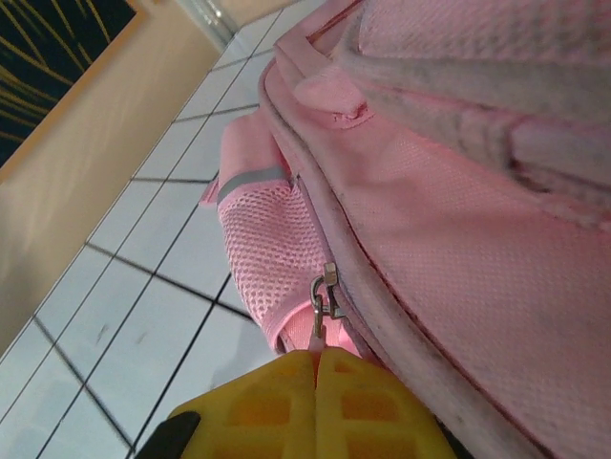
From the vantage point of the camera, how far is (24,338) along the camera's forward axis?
16.58 inches

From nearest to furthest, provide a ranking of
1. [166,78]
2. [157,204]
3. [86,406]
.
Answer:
[86,406] → [157,204] → [166,78]

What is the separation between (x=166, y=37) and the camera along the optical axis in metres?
0.601

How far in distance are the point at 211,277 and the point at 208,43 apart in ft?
1.734

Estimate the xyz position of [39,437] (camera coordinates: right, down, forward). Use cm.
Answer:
(-20.9, 16.0, 29.4)

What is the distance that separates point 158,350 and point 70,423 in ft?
0.313

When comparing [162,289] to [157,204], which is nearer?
[162,289]

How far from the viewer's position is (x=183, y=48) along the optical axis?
620mm

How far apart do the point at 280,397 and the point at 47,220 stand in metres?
0.568

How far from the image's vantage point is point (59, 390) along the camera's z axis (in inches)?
12.42

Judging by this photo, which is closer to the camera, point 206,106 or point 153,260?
point 153,260

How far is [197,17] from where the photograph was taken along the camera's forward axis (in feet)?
2.048

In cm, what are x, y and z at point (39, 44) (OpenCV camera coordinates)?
(-34.8, -24.7, 49.0)

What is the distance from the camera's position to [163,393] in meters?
0.239

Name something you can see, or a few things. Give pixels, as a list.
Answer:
- metal zip puller (323, 295)
- bag (458, 239)

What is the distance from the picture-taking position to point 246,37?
546mm

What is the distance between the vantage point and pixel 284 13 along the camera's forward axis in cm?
50.5

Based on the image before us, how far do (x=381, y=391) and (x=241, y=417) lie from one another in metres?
0.027
